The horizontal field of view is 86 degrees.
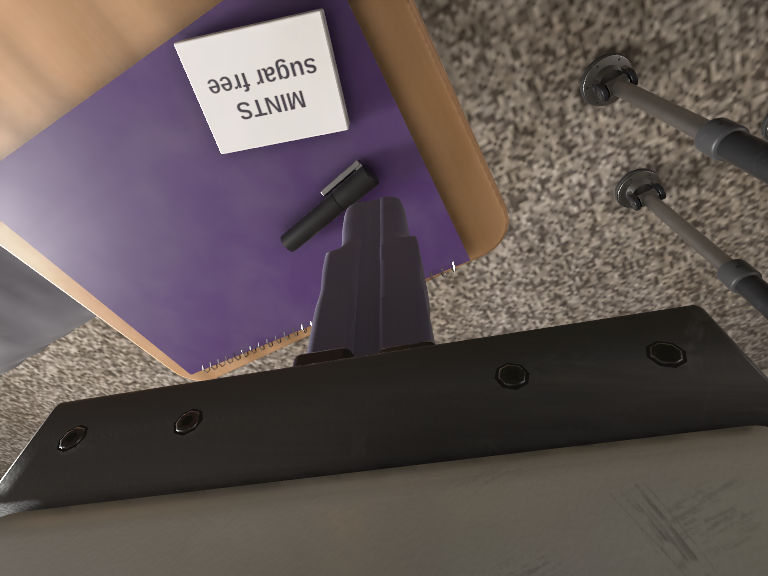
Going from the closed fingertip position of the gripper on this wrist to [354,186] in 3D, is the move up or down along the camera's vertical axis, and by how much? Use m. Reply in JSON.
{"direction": "up", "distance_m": 0.041}

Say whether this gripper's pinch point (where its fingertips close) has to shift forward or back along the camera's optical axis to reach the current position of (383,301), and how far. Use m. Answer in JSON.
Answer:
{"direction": "back", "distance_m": 0.053}

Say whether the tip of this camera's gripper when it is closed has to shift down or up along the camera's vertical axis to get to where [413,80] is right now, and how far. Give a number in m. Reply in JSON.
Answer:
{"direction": "up", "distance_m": 0.102}

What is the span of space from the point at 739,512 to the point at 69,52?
334mm

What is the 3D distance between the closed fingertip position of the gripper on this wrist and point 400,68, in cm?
14.3

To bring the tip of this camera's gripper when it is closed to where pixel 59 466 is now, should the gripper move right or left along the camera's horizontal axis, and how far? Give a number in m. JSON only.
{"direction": "left", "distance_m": 0.048}

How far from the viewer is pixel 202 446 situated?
0.201ft

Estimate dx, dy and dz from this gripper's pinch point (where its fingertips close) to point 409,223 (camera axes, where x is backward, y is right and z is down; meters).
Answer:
(-0.145, 0.020, -0.023)

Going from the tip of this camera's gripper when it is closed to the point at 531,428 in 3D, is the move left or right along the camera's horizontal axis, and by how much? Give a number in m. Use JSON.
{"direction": "right", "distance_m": 0.021}

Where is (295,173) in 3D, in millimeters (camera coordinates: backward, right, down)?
(-273, -58, -75)

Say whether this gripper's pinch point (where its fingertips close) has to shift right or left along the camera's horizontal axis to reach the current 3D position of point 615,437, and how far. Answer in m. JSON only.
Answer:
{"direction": "right", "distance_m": 0.030}

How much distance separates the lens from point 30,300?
65.8 cm

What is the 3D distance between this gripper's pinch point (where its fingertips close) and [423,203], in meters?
0.143

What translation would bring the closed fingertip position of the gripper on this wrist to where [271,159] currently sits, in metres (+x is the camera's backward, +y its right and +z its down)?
(-0.116, -0.070, -0.059)

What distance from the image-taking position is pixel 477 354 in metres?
0.064

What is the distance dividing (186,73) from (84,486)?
9.01 inches

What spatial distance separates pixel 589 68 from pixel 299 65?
0.819 metres

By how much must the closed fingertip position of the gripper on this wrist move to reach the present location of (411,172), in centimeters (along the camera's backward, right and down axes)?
(-12.2, 2.0, -5.3)

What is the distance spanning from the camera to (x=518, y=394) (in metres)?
0.057

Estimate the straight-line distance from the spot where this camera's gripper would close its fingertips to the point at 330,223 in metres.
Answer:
0.151
